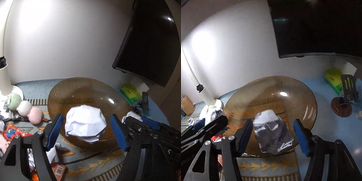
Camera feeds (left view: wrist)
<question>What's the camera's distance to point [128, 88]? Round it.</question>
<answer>It's about 48 cm away.</answer>
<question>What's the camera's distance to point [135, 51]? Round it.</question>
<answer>It's about 25 cm away.</answer>
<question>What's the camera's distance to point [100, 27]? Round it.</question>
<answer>It's about 26 cm away.</answer>
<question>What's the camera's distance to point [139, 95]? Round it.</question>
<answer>It's about 44 cm away.</answer>
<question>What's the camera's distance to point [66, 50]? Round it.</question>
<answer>It's about 27 cm away.</answer>
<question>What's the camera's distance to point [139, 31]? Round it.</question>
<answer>It's about 20 cm away.</answer>
